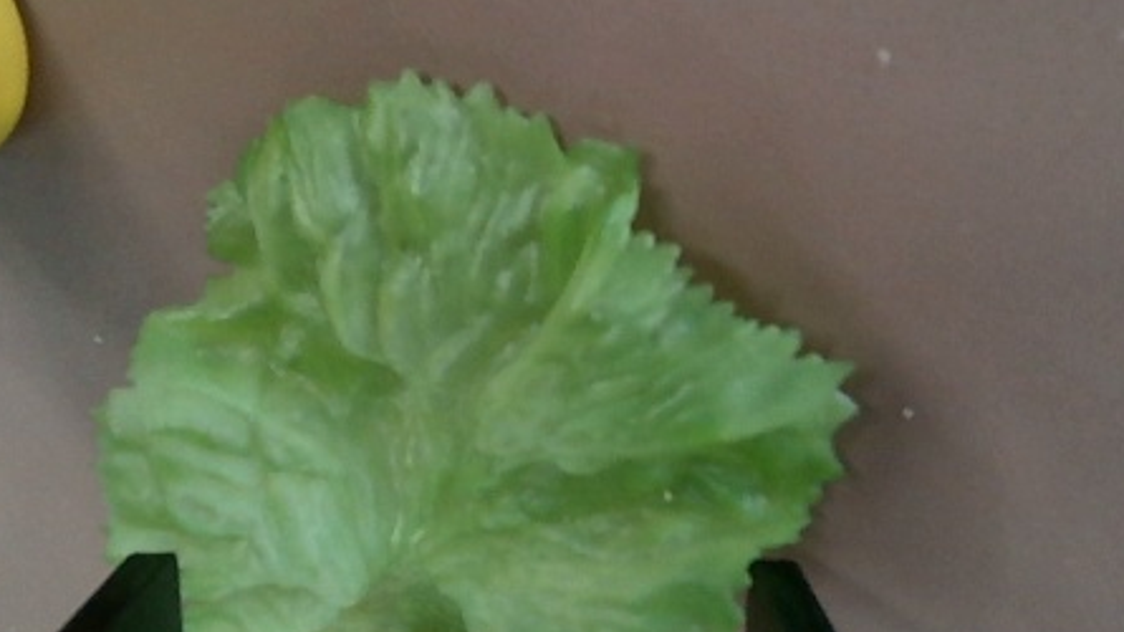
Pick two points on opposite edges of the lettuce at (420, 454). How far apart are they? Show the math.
Physical span ≈ 10.7 cm
Edge pixels: (142, 331), (736, 595)
Span in pixels = √((736 - 142)² + (595 - 331)²) = 650 px
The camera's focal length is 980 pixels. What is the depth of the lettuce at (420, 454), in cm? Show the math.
Depth = focal length × physical span / span in pixels = 980 × 10.7 / 650 = 16.1 cm
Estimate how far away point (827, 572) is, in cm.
14.6
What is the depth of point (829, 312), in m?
0.134
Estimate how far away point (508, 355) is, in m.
0.147
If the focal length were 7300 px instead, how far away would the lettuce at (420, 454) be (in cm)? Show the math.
Depth = focal length × physical span / span in pixels = 7300 × 10.7 / 650 = 120.2 cm
